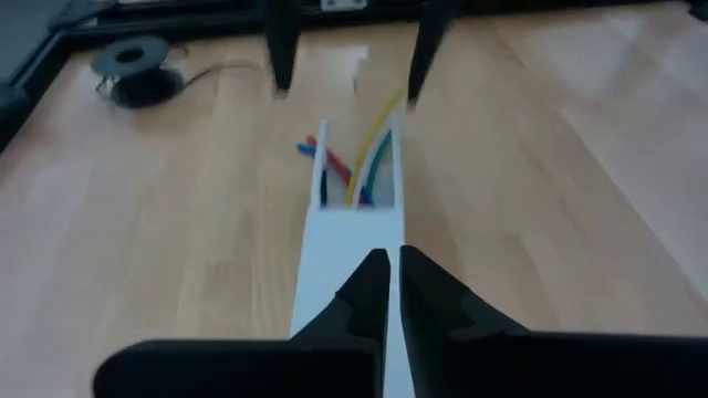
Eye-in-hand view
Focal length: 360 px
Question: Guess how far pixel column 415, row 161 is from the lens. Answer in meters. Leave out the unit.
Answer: 0.272

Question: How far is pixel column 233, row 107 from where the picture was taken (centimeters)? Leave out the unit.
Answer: 31.2

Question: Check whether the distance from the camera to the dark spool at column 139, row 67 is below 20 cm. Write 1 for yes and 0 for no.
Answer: 0

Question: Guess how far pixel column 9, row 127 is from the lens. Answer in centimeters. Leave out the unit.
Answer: 29.1

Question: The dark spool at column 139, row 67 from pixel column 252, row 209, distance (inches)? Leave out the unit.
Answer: 6.9

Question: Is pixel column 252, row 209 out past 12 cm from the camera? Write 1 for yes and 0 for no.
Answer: 1

